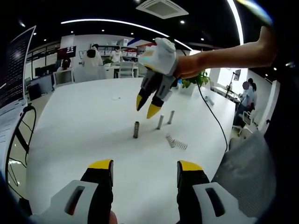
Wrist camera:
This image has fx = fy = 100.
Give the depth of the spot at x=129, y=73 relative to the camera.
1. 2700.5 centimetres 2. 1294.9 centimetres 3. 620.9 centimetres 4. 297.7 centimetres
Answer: 4.
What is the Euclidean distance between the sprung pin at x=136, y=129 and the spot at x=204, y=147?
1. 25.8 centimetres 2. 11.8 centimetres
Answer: 1.
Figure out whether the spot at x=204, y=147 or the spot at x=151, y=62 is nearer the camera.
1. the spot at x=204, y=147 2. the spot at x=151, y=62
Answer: 2.
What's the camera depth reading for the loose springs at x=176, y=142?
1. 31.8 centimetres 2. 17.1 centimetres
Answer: 1.
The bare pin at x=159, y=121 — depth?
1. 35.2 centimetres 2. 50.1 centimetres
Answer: 1.
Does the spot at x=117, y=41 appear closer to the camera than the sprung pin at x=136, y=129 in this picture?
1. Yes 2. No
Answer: 2.
